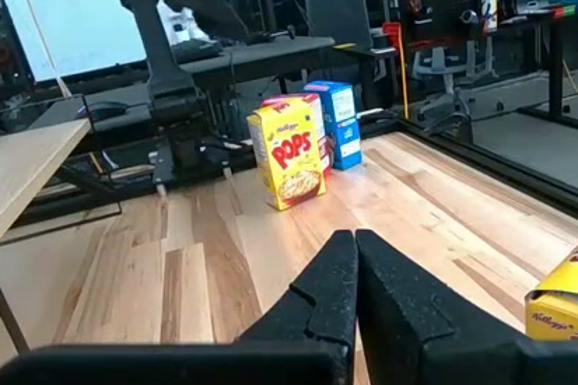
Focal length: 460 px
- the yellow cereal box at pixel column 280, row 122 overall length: 13.2 centimetres
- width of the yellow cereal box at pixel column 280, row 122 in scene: 8.3 centimetres
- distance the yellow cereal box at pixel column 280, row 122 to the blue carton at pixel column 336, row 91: 12.2 centimetres
